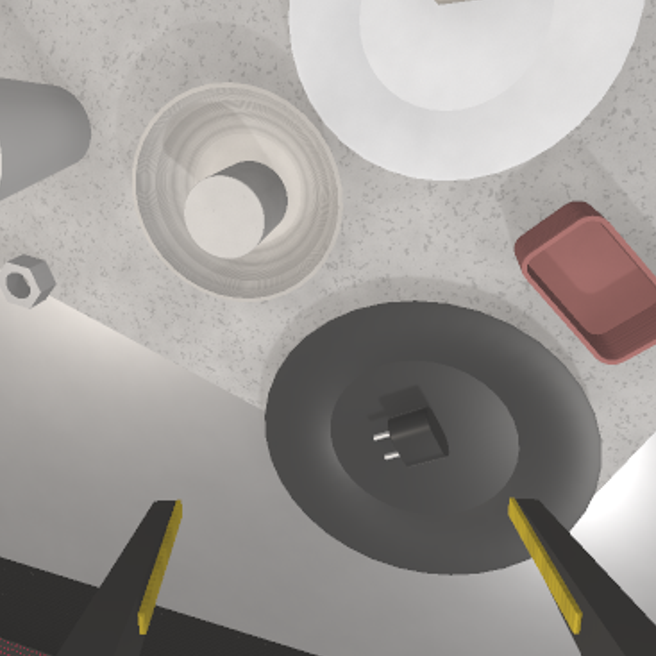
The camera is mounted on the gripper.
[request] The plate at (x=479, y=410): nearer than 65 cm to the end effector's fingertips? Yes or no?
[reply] Yes
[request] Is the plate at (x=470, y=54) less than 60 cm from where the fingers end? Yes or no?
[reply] Yes
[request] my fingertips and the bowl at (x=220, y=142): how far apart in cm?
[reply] Approx. 29.6 cm
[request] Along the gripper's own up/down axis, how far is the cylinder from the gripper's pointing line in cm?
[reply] 4.4 cm up
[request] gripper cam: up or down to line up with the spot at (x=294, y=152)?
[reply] Up
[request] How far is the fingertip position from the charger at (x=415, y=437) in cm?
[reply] Approx. 28.3 cm
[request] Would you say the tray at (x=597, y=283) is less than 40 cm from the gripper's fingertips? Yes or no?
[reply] Yes
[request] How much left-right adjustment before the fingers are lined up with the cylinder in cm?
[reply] 5.2 cm left
